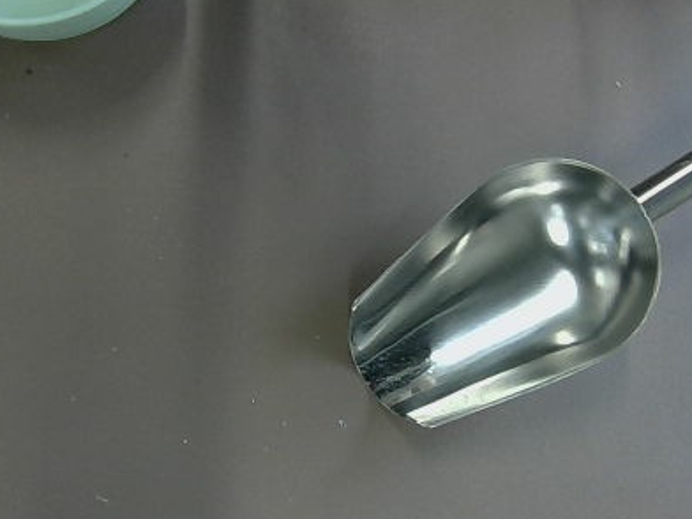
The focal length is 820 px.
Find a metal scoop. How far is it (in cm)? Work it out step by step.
Pixel: (525, 309)
Opposite edges: (529, 162), (648, 311)
Apparent size = √((648 − 529)² + (311 − 162)²) = 191 px
Physical size ≈ 8.7 cm
Distance = focal length × physical size / apparent size = 820 × 8.7 / 191 = 37.4 cm
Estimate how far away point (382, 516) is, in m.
0.39
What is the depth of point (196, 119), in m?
0.41
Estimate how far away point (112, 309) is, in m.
0.40
